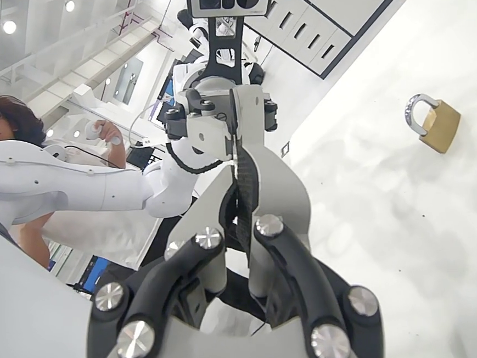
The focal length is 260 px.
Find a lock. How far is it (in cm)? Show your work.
Position in the image: (435, 123)
Edge pixels: (419, 138), (443, 101)
Size in the image = √((443 - 419)² + (138 - 101)²) = 44 px
Actual size ≈ 4.5 cm
Distance from the camera = focal length · actual size / size in the image = 260 · 4.5 / 44 = 26.6 cm
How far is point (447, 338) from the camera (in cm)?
18.5
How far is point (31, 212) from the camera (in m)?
0.476
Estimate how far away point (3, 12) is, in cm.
325.7
